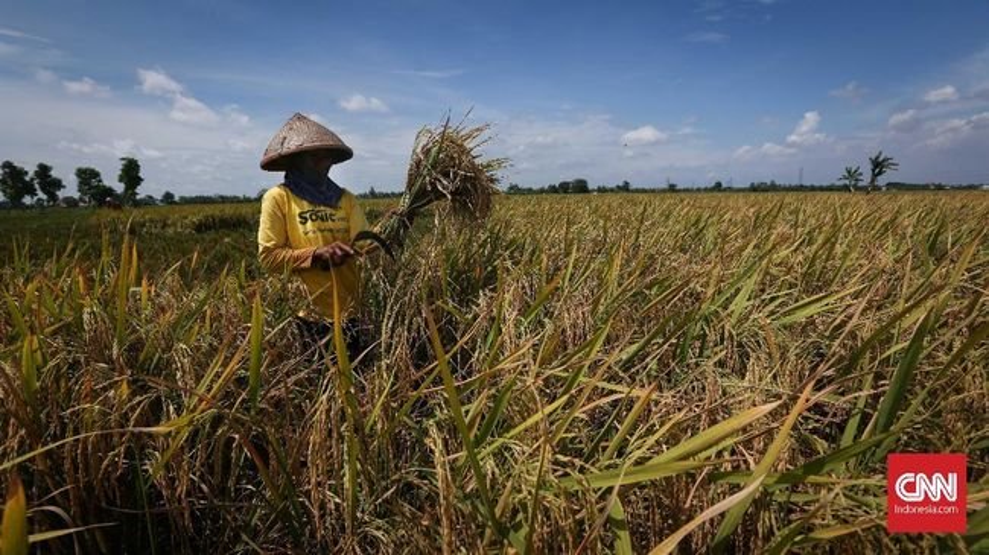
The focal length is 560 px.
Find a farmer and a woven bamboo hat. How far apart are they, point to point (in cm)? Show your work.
Farmer: at (312, 227), depth ≈ 239.3 cm
Woven bamboo hat: at (302, 142), depth ≈ 238.0 cm
Gap across the image ≈ 36.6 cm
Depth gap = 239.3 - 238.0 = 1.3 cm
Distance = √(gap across the image² + depth gap²) = √(36.6² + 1.3²) = 36.6 cm
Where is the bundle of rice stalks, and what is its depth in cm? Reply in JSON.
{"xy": [446, 177], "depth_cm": 269.8}
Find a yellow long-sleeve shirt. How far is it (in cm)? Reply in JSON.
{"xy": [303, 239], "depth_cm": 238.2}
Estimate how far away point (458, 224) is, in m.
2.746
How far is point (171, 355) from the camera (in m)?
1.740
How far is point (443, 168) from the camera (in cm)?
266.3
